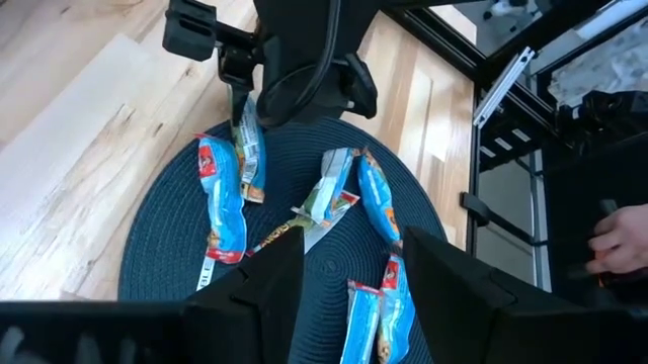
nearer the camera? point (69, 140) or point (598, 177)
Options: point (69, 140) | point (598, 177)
point (69, 140)
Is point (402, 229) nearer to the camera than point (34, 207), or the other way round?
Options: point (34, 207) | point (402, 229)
point (34, 207)
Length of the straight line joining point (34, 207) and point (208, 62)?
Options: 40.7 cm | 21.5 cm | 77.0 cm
21.5 cm
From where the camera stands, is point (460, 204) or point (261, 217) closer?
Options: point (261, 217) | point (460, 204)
point (261, 217)
